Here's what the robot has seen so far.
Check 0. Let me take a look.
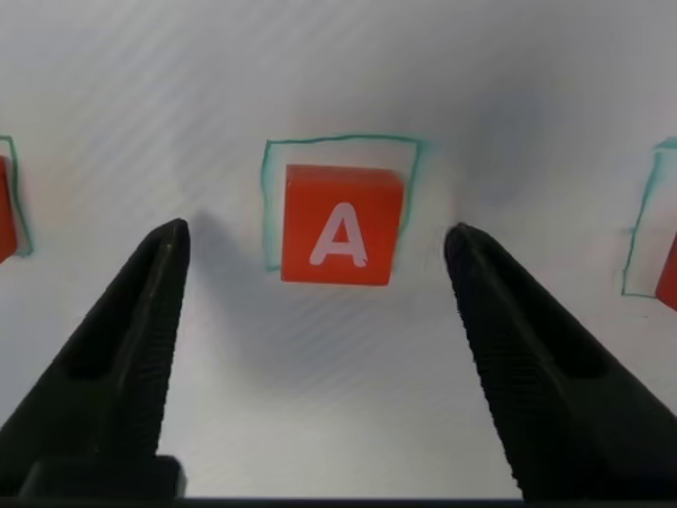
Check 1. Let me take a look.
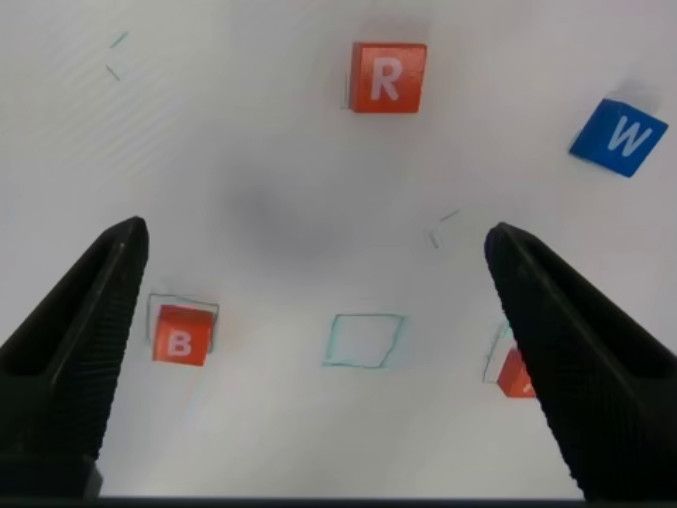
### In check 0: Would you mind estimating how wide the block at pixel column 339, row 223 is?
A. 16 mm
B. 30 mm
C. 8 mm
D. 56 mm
B. 30 mm

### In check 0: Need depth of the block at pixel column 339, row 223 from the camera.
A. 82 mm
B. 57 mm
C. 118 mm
C. 118 mm

